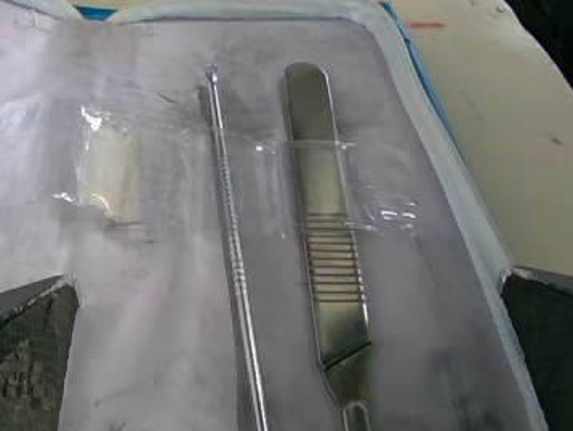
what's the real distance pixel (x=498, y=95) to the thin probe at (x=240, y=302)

4 inches

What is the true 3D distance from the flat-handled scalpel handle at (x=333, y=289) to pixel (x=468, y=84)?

4 inches

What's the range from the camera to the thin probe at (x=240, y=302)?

4 inches

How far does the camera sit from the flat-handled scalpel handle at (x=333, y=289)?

4 inches

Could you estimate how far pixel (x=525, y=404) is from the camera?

4 inches

